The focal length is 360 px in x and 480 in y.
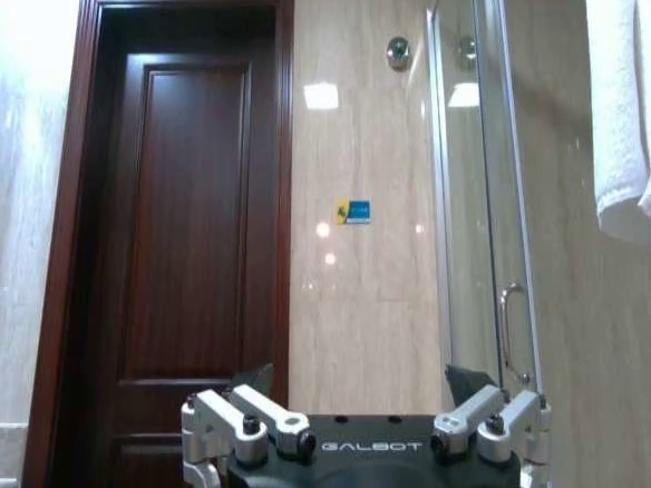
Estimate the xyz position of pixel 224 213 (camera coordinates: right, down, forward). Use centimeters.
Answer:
(-36.5, -8.3, 134.3)

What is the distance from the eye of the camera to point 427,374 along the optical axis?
1.116 m

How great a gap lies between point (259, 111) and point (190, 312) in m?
0.611

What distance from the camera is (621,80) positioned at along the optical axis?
48.3 cm

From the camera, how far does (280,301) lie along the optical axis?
116.7 cm

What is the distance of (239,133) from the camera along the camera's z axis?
1397mm

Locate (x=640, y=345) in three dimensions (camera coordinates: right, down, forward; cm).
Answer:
(83.8, 20.4, 91.8)

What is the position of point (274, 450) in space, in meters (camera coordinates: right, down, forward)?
(-0.018, 0.056, 0.131)

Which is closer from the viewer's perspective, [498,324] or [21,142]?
[498,324]

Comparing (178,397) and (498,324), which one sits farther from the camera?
(178,397)

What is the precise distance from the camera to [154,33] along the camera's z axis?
1468 mm

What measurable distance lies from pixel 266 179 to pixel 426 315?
67.5 cm

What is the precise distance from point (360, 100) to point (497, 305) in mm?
761

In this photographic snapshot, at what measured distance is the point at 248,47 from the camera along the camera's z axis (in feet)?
4.779

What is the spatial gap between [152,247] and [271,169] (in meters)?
0.477

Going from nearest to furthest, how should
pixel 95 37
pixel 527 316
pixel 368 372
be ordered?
pixel 527 316 < pixel 368 372 < pixel 95 37

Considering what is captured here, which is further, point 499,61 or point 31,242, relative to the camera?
point 31,242

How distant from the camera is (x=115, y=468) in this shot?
120.6 cm

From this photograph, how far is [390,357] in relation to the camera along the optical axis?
1.133 metres

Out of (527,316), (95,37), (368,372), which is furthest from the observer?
(95,37)

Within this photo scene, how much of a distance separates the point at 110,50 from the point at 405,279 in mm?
1284

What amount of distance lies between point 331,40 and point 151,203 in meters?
0.800

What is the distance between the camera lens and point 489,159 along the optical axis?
80.2 centimetres
